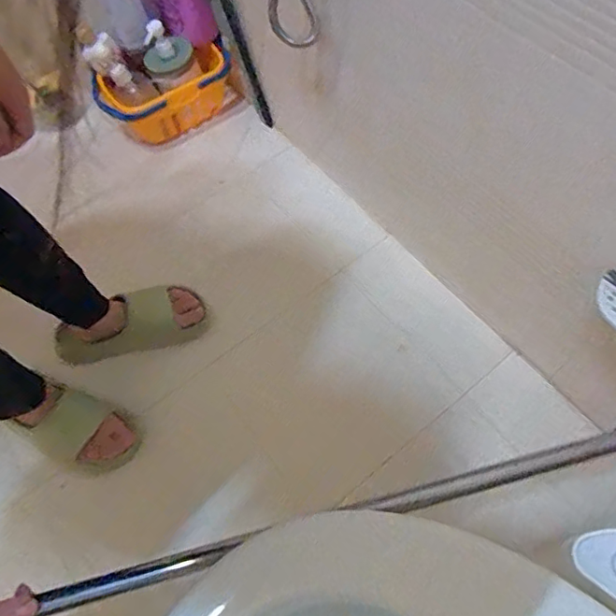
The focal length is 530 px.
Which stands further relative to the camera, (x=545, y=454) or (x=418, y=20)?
(x=418, y=20)

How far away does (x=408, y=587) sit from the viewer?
38.4 centimetres

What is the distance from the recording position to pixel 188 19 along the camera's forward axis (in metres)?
1.037

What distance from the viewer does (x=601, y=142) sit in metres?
0.523

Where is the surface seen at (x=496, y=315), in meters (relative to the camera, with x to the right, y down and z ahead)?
(0.307, 0.012, 0.862)

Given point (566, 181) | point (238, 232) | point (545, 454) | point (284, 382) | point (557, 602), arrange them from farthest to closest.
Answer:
1. point (238, 232)
2. point (284, 382)
3. point (566, 181)
4. point (545, 454)
5. point (557, 602)

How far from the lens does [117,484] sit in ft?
2.839

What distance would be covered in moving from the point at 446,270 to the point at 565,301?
9.20 inches

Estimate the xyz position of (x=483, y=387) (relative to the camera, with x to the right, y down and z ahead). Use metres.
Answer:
(0.283, 0.127, 0.857)

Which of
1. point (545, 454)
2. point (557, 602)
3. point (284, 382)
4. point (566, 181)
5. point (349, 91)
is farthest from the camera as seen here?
point (284, 382)

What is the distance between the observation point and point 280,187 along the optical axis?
1.075 metres

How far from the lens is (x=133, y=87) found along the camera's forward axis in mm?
1053

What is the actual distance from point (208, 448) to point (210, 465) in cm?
2.9

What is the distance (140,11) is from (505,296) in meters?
0.851

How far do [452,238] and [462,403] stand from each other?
26.4 cm

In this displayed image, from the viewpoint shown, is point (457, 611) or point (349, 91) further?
point (349, 91)

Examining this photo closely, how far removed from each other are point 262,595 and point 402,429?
1.716ft

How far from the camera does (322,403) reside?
0.917 m

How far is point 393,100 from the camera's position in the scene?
2.554ft

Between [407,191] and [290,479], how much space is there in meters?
0.506

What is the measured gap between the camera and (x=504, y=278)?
78.6cm

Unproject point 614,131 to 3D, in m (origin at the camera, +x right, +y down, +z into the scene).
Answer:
(0.296, -0.170, 0.501)
